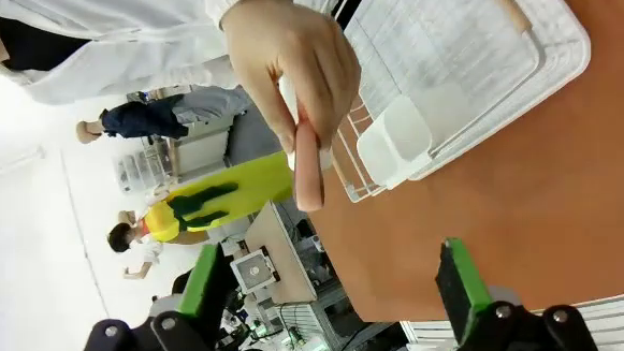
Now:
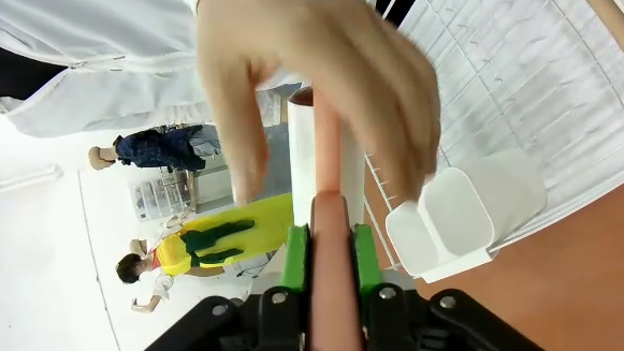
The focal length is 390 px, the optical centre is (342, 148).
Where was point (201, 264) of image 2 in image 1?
[188, 228]
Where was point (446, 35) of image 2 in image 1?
[401, 3]
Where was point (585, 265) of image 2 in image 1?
[515, 175]
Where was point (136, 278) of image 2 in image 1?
[127, 247]
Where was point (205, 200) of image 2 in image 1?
[186, 169]
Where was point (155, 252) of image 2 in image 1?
[143, 220]
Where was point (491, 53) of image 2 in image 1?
[434, 15]
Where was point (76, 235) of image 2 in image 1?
[63, 213]
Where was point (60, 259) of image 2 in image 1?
[49, 238]
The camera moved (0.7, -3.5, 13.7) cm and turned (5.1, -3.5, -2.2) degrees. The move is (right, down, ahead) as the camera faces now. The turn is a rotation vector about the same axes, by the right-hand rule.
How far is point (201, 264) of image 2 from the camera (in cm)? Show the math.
In image 1: (188, 228)
Lens distortion: too large to triangulate
Depth: about 273.6 cm
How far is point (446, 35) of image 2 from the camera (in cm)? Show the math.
In image 1: (401, 3)
Lens distortion: too large to triangulate
Depth: about 48.1 cm
